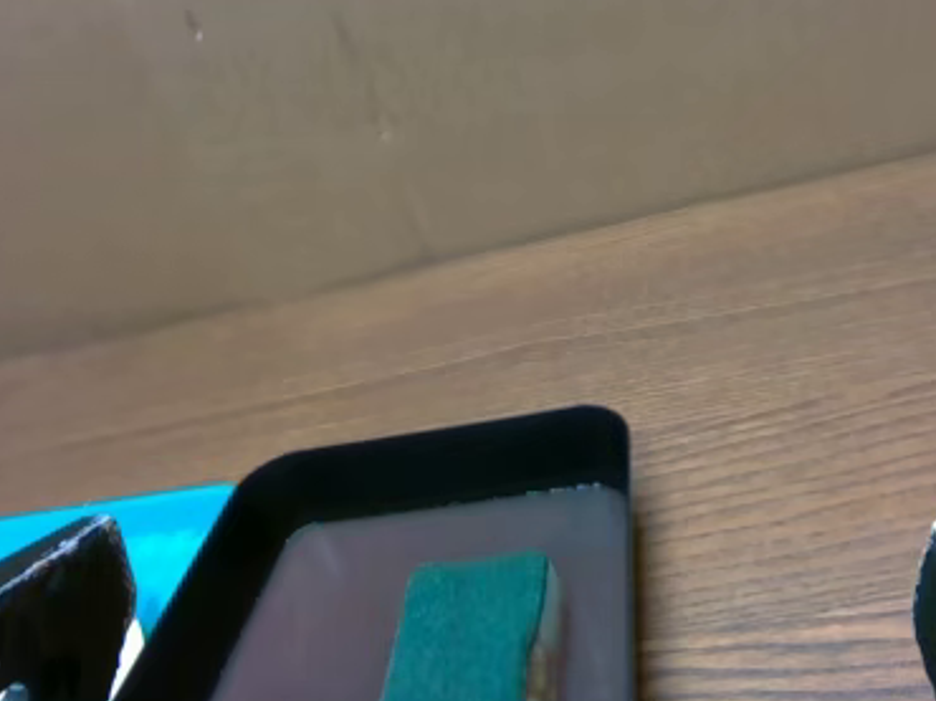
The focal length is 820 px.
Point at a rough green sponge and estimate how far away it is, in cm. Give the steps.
Position in the image: (471, 669)
Edges: (398, 635), (557, 635)
Apparent span = 557 - 398 = 159 px
True span: about 5.6 cm
Distance = focal length * true span / apparent span = 820 * 5.6 / 159 = 28.9 cm
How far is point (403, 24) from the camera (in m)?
0.575
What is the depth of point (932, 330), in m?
0.404
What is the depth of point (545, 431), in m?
0.364
